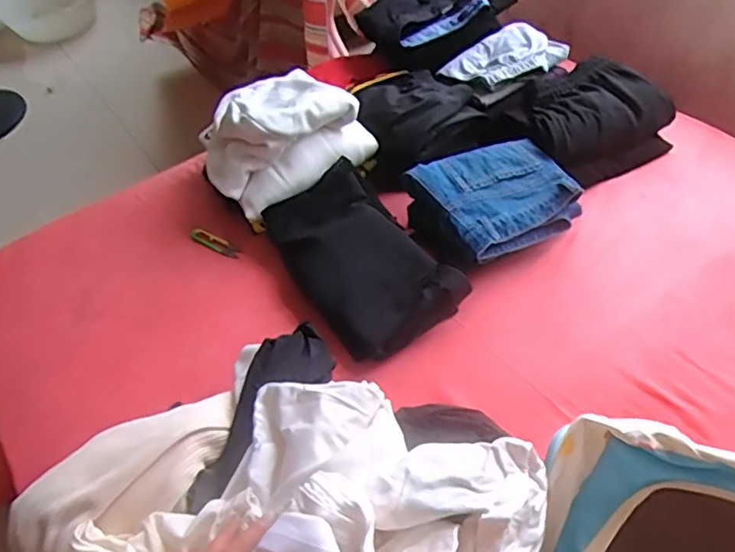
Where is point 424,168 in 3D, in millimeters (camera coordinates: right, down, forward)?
(98, -186, 1038)

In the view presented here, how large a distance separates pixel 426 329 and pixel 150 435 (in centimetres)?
42.7

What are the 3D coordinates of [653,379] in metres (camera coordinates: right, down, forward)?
(0.395, 0.143, 0.818)

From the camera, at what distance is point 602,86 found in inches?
43.01

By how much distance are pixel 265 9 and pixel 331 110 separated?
0.838 metres

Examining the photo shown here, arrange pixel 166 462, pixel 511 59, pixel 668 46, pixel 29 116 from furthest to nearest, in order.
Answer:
pixel 29 116 → pixel 668 46 → pixel 511 59 → pixel 166 462

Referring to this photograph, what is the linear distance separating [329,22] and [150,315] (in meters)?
0.882

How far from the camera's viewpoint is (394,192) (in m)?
1.167

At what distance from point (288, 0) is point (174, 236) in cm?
90.5

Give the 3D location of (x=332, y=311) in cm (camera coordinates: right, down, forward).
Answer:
(-5.7, 5.9, 99.4)

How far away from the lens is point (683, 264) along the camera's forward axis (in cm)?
95.5

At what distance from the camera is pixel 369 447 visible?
582mm

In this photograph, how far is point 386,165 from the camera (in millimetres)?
1169

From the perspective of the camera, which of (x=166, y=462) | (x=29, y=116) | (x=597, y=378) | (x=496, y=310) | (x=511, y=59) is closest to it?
(x=166, y=462)

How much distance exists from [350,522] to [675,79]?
4.315ft

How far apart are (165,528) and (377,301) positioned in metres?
0.469

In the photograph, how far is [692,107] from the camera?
1.371 metres

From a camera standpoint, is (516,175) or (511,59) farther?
(511,59)

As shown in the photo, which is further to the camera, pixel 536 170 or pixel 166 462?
pixel 536 170

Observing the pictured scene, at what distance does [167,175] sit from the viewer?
127.0 cm

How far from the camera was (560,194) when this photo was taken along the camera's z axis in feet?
3.231

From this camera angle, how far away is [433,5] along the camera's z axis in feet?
4.154

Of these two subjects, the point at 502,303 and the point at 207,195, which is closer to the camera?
the point at 502,303
